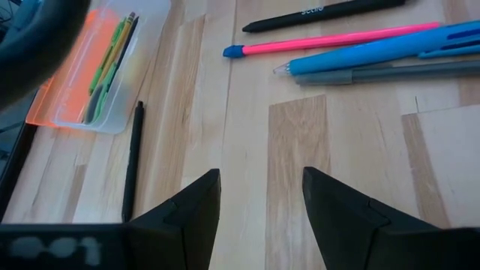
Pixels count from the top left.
A vertical line starts at the photo's centre and slides sideways. To reach a side edge without ever crossing the grey pen located at (454, 70), which way should it slide, right or left?
[A] right [B] left

B

If this photo were mirrored horizontally, which would appear on the left, the grey pen located at (454, 70) or the pink pen located at (237, 51)?
[A] the grey pen [B] the pink pen

A

If someone at the camera is told to take the leftmost of the two, which do they pick, the yellow pencil located at (125, 31) or the pink pen located at (237, 51)?
[A] the pink pen [B] the yellow pencil

B

Gripper yanks the yellow pencil located at (125, 31) sideways, camera view: which way does it go, left or right?
[A] left [B] right

B

